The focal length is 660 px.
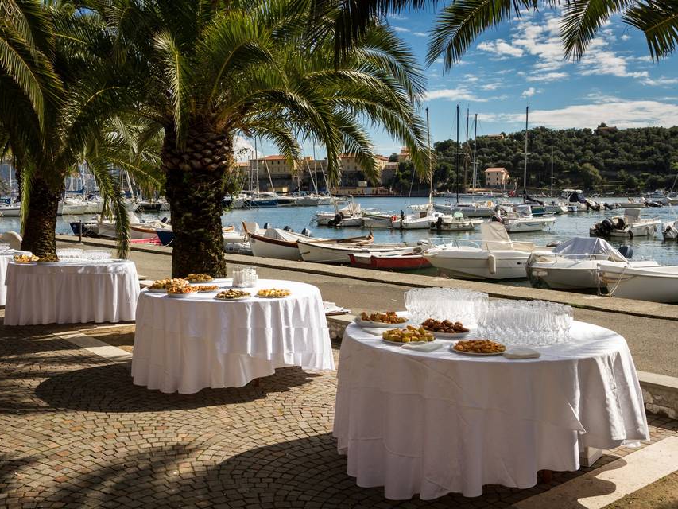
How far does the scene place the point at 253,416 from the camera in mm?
5890

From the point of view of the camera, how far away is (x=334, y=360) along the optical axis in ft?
26.6

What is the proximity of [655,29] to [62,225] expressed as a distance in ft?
244

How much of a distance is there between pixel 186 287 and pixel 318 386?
1706mm

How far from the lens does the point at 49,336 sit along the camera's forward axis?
31.0ft

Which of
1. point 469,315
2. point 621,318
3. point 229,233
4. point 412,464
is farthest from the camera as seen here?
point 229,233

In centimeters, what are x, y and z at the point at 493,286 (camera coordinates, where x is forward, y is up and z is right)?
(1375, -67, 322)

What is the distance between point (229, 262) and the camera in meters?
20.9

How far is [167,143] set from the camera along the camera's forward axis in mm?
9495

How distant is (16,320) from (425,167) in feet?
22.1

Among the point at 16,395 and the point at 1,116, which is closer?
the point at 16,395

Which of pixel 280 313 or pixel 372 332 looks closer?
pixel 372 332

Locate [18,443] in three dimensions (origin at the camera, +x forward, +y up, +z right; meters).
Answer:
(5.12, -1.46, -2.48)

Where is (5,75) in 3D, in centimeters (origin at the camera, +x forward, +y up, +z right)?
(841, 228, -426)

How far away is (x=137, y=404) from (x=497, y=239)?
20.6 metres

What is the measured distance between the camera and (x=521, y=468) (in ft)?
12.6

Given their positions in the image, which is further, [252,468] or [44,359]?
[44,359]

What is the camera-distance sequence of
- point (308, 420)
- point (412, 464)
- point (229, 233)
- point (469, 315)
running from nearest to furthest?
1. point (412, 464)
2. point (469, 315)
3. point (308, 420)
4. point (229, 233)

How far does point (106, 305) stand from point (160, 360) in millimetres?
4185

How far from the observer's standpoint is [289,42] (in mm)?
8981

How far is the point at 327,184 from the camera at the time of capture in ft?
31.0

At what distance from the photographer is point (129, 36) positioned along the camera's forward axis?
28.8 ft

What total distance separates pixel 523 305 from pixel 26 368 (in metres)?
5.86
